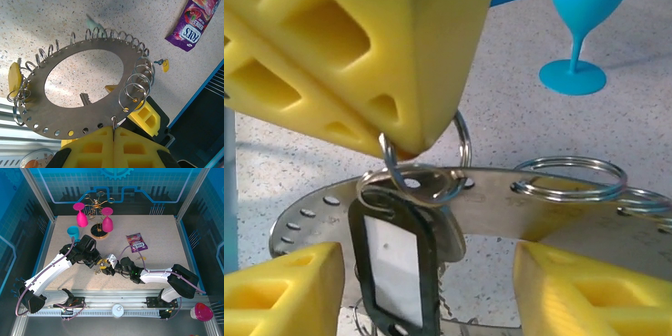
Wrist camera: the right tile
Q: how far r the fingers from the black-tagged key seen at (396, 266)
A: 0.4 inches.
